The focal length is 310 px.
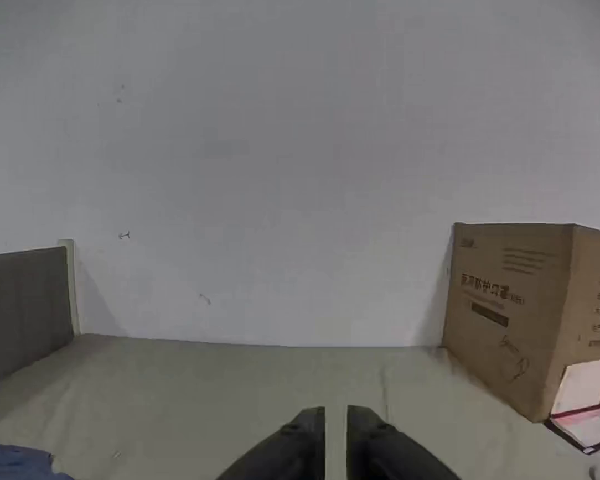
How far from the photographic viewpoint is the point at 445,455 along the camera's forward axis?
0.463m

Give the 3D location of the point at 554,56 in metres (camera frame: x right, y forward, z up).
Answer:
(1.183, 1.031, 0.964)

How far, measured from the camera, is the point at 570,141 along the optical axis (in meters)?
1.041

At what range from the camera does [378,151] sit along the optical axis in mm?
1093

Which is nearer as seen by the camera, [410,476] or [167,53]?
[410,476]

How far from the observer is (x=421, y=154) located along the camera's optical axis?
1.091m

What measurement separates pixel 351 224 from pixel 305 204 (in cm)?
17.6

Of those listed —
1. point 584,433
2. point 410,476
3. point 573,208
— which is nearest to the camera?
point 410,476

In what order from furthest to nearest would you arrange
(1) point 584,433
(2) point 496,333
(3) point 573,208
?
(3) point 573,208
(2) point 496,333
(1) point 584,433

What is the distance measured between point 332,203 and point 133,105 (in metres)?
0.879

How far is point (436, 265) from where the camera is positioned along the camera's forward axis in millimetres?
1112

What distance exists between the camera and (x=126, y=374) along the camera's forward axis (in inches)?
30.31

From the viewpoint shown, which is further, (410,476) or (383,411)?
(383,411)

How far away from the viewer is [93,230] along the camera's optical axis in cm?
109.4

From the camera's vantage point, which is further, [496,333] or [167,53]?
[167,53]

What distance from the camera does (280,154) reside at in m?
1.093

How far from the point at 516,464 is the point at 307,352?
29.74 inches

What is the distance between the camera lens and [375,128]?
1.089m

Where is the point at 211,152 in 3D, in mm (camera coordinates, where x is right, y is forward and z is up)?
(-319, 1091, 317)

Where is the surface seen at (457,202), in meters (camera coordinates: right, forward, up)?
(0.592, 1.095, 0.158)

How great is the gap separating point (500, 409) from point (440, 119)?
101.9cm

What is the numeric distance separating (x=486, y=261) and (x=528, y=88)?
0.874m

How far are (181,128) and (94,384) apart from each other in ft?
2.930
